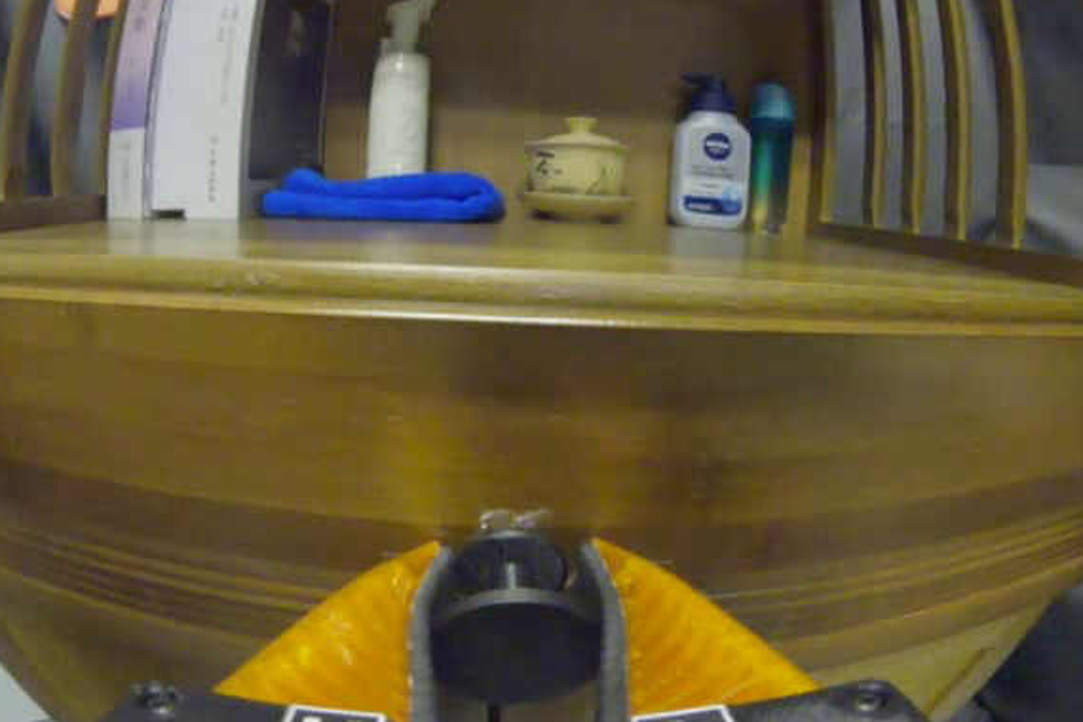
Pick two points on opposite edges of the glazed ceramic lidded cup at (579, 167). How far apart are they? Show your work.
True size ≈ 6.8 cm
Edge pixels: (526, 165), (625, 170)
Size in pixels = √((625 - 526)² + (170 - 165)²) = 99 px
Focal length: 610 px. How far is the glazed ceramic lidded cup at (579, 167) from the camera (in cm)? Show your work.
Distance from the camera = focal length · true size / size in pixels = 610 · 6.8 / 99 = 41.9 cm
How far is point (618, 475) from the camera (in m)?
0.141
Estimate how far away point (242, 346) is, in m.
0.133
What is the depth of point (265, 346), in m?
0.134
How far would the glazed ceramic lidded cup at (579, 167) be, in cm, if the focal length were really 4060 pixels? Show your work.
Distance from the camera = focal length · true size / size in pixels = 4060 · 6.8 / 99 = 278.9 cm
